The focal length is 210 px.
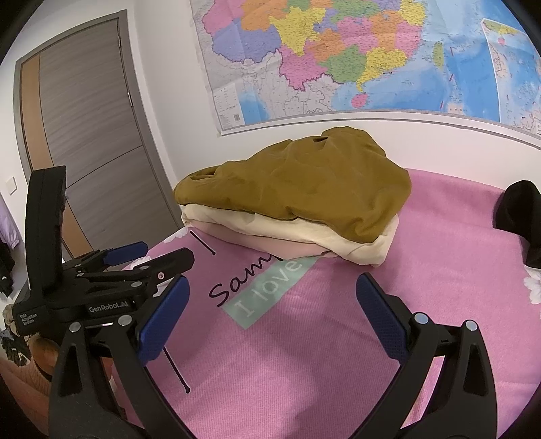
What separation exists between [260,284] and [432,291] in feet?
0.679

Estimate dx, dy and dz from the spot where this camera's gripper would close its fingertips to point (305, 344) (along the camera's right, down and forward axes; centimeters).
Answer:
(3.3, 8.2, 4.2)

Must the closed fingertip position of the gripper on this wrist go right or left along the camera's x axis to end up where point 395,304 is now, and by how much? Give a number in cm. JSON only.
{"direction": "right", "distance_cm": 5.3}

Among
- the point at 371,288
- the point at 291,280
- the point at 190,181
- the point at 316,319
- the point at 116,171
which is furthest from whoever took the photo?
the point at 116,171

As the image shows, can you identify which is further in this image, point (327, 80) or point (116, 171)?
point (116, 171)

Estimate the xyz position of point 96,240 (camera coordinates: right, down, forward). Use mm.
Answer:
(-1075, 131, 967)

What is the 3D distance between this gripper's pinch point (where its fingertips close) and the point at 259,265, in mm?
160

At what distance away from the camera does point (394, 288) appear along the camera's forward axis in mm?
191

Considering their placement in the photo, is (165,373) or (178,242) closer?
(165,373)

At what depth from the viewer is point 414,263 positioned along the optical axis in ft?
0.678

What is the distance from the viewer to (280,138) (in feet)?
1.711

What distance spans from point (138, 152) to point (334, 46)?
1251 mm

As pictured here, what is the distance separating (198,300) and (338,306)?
0.174m

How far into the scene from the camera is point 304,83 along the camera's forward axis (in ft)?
1.248

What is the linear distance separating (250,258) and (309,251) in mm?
92

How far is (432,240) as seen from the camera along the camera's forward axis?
0.224m

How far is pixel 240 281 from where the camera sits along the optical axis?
0.267m

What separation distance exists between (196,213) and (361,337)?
0.348m

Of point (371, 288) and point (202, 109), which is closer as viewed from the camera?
point (371, 288)

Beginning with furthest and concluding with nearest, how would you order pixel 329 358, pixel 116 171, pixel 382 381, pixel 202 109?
pixel 116 171 > pixel 202 109 > pixel 329 358 > pixel 382 381

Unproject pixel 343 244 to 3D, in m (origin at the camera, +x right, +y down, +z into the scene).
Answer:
(0.081, 0.028, 0.223)

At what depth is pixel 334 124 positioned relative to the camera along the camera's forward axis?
0.391 meters

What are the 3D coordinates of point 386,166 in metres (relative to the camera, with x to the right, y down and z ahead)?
(0.160, -0.073, 0.252)

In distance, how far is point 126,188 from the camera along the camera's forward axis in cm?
108.2

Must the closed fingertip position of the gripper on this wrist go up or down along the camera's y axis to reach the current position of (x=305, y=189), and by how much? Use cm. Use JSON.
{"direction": "up", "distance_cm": 7.0}

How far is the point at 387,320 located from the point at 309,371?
0.387ft

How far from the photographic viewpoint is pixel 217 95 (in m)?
0.592
